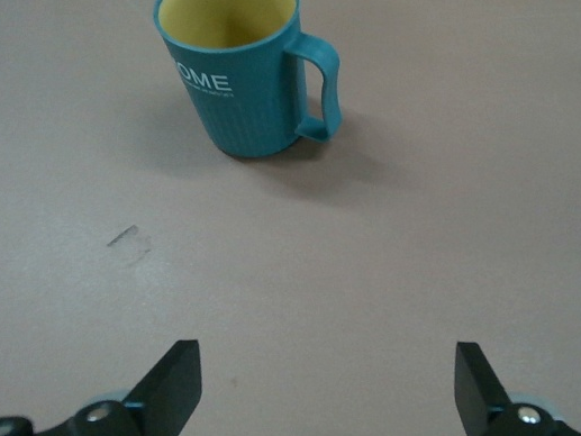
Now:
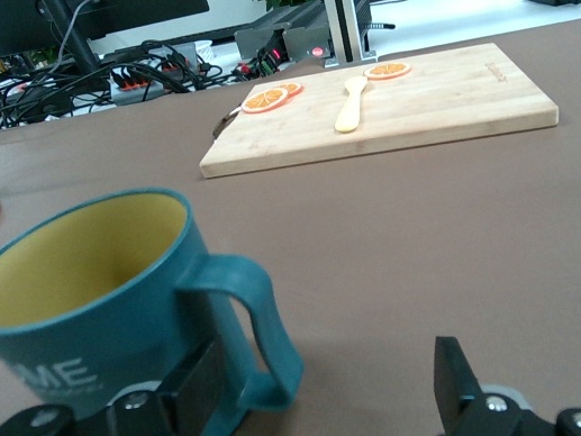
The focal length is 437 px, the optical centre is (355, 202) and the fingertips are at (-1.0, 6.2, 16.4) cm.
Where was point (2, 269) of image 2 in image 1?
out of view
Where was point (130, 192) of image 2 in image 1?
out of view
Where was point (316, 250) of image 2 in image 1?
[365, 42]
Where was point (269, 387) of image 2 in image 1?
[317, 127]
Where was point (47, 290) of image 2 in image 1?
[190, 22]
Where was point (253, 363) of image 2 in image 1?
[308, 110]
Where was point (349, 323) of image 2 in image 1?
[375, 104]
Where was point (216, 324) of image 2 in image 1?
[297, 78]
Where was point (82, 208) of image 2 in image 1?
out of view
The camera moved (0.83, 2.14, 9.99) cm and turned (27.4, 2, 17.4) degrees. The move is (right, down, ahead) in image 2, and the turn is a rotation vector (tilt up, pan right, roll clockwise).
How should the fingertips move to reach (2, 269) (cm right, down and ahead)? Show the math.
In image 1: out of view, so can't triangulate
Depth ≈ 16.8 cm
Right of the camera = (x - centre x) * depth / focal length = (2 - 355) * 16.8 / 437 = -13.6 cm
Down from the camera = (y - centre y) * depth / focal length = (269 - 202) * 16.8 / 437 = 2.6 cm
From the fingertips = (right, down, depth) - fingertips = (-13.6, 2.6, 16.8) - (-1.0, 6.2, 16.4) = (-12.6, -3.6, 0.4) cm
Between the fingers? no
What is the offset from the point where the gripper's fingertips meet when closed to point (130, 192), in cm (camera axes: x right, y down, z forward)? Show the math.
In image 1: out of view, so can't triangulate
Depth ≈ 19.6 cm
Right of the camera = (x - centre x) * depth / focal length = (130 - 355) * 19.6 / 437 = -10.1 cm
Down from the camera = (y - centre y) * depth / focal length = (192 - 202) * 19.6 / 437 = -0.4 cm
From the fingertips = (right, down, depth) - fingertips = (-10.1, -0.4, 19.6) - (-1.0, 6.2, 16.4) = (-9.1, -6.6, 3.2) cm
Between the fingers? no
